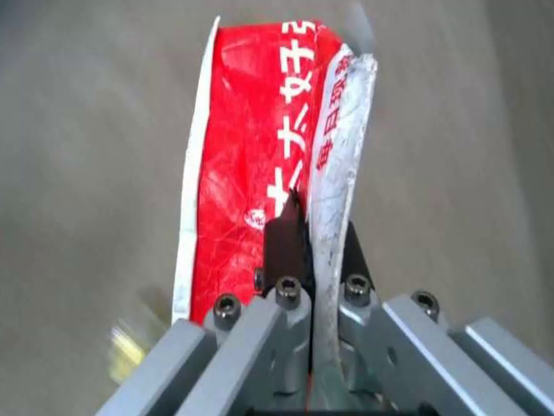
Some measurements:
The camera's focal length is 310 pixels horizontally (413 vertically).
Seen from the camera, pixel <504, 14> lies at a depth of 20.3 inches.
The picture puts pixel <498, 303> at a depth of 13.9 inches.
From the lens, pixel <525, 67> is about 18.7 inches away.
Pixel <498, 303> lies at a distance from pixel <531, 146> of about 7.5 inches.
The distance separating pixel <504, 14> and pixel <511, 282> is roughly 14.4 inches.
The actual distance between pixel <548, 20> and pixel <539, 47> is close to 2.0 inches.
